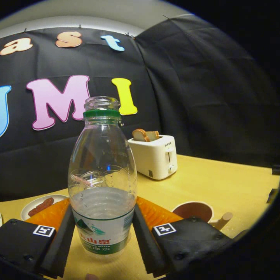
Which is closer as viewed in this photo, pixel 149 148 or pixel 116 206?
pixel 116 206

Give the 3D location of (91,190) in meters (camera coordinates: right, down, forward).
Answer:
(-0.034, 0.043, 0.082)

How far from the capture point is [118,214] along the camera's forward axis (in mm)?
85

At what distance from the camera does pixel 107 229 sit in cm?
7.9

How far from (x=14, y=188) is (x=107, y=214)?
60.0 cm

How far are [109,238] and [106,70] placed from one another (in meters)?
0.894

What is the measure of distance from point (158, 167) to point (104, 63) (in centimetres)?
79.7

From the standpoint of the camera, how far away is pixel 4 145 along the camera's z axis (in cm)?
30.6

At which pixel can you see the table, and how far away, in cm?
[203, 178], 40.3 cm

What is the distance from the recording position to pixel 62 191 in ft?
1.464

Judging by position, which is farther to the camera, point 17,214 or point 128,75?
point 128,75

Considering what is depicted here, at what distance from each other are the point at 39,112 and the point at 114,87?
1.580 ft

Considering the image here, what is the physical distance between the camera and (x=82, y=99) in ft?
1.885

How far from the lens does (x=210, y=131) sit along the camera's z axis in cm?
83.3

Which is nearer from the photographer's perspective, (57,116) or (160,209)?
(160,209)

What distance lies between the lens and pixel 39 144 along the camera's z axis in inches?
16.72

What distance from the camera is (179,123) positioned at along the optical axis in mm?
968

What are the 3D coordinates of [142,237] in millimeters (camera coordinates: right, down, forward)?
(9, 81, 68)
